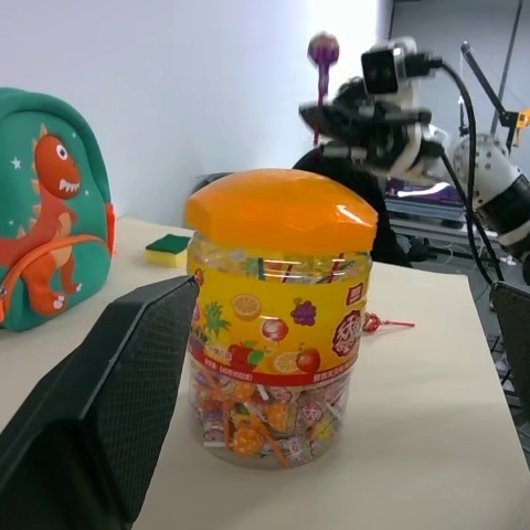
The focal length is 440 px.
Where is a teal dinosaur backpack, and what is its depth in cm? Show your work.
Position in the image: (35, 199)
Edge pixels: (38, 94), (38, 324)
Size in the image = 324 - 94 = 230 px
Physical size ≈ 24.6 cm
Depth = focal length * physical size / size in the image = 440 * 24.6 / 230 = 47.1 cm
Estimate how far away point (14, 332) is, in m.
0.457
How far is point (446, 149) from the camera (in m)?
0.406
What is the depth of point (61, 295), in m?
0.497
